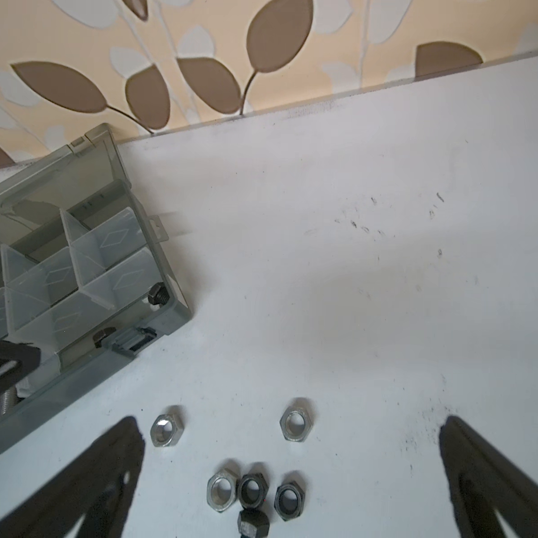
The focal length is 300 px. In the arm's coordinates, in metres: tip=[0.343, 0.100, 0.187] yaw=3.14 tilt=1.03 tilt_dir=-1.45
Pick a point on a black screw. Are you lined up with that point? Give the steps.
Black screw: at (253, 521)
Where the gripper would land if lowered straight down: (332, 453)
Error right in the image ~ -0.061 m
Error up in the image ~ -0.041 m
Image right, in the arm's axes = (cos(yaw), sin(yaw)) = (cos(3.14), sin(3.14)) = (-1.000, 0.002)
Image up, in the arm's axes = (-sin(yaw), cos(yaw)) = (-0.002, -1.000)
Move = error right * image right + error up * image up = -0.061 * (-1.000, 0.002) + (-0.041) * (-0.002, -1.000) = (0.061, 0.041) m
New position = tip + move = (0.343, 0.100) + (0.061, 0.041) = (0.404, 0.141) m
Distance to move = sqrt(0.061**2 + 0.041**2) = 0.073 m
Lined up (within 0.02 m)? 0.073 >= 0.02, so no
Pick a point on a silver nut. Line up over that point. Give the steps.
Silver nut: at (222, 490)
Where the gripper would land if lowered straight down: (332, 453)
Error right in the image ~ -0.090 m
Error up in the image ~ -0.024 m
Image right, in the arm's axes = (cos(yaw), sin(yaw)) = (cos(3.14), sin(3.14)) = (-1.000, 0.002)
Image up, in the arm's axes = (-sin(yaw), cos(yaw)) = (-0.002, -1.000)
Move = error right * image right + error up * image up = -0.090 * (-1.000, 0.002) + (-0.024) * (-0.002, -1.000) = (0.090, 0.024) m
New position = tip + move = (0.343, 0.100) + (0.090, 0.024) = (0.433, 0.124) m
Distance to move = sqrt(0.090**2 + 0.024**2) = 0.093 m
Lined up before the move (within 0.02 m)? 0.093 >= 0.02, so no
